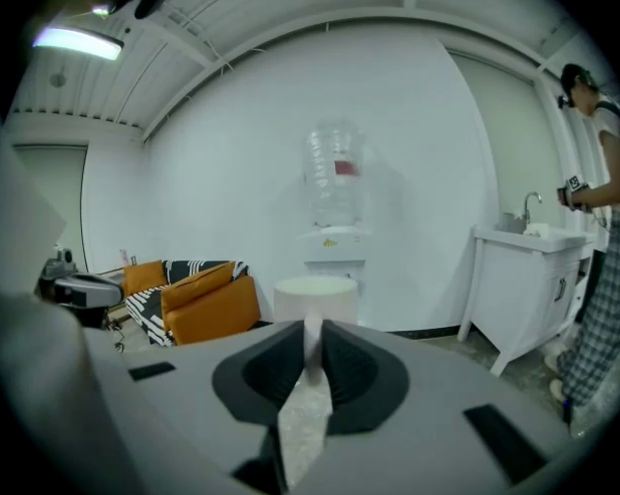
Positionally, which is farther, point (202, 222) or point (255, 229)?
point (202, 222)

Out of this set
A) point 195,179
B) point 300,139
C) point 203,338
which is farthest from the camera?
point 195,179

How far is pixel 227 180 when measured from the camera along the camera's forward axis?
43.34 inches

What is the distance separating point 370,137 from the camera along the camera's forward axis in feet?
2.480

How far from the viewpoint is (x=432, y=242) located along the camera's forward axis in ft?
2.475

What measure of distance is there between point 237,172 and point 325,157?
83.5 cm

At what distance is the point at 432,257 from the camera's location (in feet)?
2.513

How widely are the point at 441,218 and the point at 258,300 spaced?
4.729ft

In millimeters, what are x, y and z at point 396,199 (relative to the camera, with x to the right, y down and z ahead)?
(499, -275, 782)

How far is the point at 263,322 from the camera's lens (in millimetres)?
1233

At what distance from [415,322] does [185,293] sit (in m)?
1.421

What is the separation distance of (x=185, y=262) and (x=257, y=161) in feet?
4.350

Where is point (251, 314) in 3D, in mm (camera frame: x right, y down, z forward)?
(-471, 535, 1120)

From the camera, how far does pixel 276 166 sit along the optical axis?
96.1cm

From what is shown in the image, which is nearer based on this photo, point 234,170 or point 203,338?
point 203,338

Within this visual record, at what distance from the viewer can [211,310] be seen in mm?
774

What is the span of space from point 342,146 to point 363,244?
1.317 ft

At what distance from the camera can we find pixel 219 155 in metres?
1.093

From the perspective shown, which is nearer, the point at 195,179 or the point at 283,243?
the point at 283,243

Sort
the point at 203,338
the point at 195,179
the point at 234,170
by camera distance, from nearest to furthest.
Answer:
the point at 203,338 < the point at 234,170 < the point at 195,179

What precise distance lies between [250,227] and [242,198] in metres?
0.237

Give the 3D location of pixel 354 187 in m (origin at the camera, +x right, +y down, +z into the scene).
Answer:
(0.178, -0.239, 0.569)

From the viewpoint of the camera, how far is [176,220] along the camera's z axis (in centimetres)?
141.4
